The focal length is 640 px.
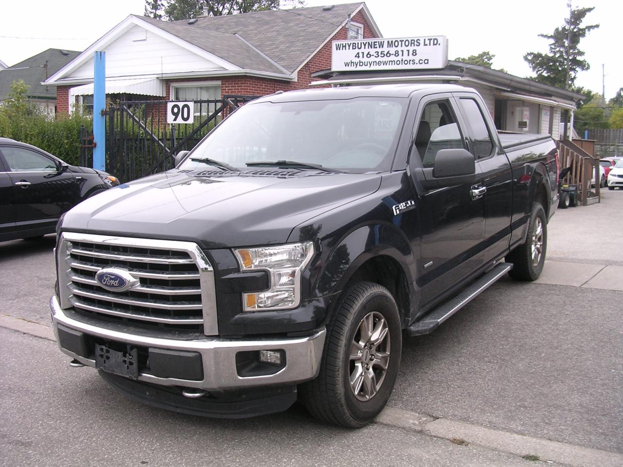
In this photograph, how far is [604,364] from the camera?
4.63m

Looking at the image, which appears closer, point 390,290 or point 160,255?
point 160,255

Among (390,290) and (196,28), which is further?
(196,28)

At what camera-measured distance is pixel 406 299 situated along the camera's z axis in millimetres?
4145

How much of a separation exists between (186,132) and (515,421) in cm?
942

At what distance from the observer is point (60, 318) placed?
373 cm

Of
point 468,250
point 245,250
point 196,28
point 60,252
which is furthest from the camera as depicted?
point 196,28

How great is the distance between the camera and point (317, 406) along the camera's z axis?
11.4 ft

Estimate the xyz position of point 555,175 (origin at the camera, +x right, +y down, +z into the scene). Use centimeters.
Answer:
(286, -68, 753)

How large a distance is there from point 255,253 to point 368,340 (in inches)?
37.5

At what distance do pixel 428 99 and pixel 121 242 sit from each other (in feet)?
8.53

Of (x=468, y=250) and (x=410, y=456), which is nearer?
(x=410, y=456)

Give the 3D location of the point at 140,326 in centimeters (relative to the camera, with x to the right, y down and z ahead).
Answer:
(-90, 49, 341)

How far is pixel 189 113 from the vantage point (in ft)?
37.2

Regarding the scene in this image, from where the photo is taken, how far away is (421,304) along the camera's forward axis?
14.3ft

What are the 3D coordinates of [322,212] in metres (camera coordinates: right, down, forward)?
(0.06, -0.11, 3.44)

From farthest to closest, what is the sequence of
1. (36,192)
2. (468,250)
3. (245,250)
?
(36,192), (468,250), (245,250)

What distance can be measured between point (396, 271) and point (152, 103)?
9992 mm

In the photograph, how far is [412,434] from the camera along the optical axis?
3.61m

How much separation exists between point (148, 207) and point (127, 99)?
63.5 feet

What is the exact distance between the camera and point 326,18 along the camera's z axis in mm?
24812

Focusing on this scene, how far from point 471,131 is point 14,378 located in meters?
4.01

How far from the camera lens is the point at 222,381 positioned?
10.3 ft
